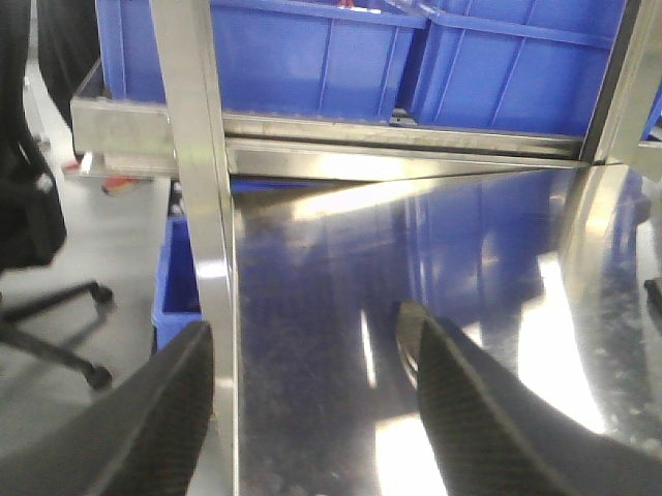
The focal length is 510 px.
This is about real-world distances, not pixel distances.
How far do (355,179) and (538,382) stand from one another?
38.5 centimetres

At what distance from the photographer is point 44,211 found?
1.162m

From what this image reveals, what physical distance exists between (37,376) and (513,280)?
1284 mm

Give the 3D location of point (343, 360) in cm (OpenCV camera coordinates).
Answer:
(2.1, 11.7, 44.1)

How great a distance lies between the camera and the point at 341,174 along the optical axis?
0.725 m

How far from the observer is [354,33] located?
754 millimetres

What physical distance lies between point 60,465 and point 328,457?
32.8 centimetres

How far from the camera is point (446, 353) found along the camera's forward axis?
0.329ft

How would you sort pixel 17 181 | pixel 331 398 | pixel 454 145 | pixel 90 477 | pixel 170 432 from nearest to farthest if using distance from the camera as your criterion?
pixel 90 477, pixel 170 432, pixel 331 398, pixel 454 145, pixel 17 181

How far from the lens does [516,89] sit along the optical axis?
31.81 inches

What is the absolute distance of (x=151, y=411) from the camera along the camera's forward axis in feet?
0.257

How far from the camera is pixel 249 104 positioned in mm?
790

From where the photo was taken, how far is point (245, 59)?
0.747m

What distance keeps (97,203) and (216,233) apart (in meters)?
1.688

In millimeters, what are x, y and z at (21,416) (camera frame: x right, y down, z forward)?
(-723, 465, 1244)

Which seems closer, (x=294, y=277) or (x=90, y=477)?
(x=90, y=477)

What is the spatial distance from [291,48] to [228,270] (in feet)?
1.105

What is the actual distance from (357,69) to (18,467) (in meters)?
0.778

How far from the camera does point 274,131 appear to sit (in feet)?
2.359

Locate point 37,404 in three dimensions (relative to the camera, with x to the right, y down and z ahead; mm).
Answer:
(-699, 446, 1274)

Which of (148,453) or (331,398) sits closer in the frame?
(148,453)

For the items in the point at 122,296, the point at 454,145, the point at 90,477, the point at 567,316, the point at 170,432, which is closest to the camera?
the point at 90,477

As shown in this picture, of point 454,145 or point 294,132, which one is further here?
point 454,145
